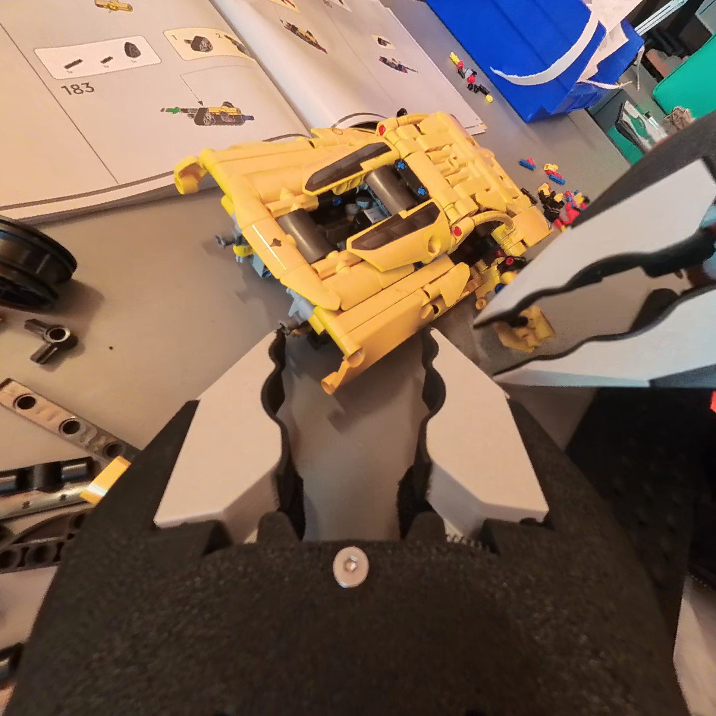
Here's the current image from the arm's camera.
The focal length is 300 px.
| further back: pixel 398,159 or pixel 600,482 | pixel 600,482 |
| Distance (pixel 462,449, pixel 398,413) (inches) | 4 |
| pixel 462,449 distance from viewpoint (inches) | 3 |
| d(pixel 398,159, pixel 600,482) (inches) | 9 |
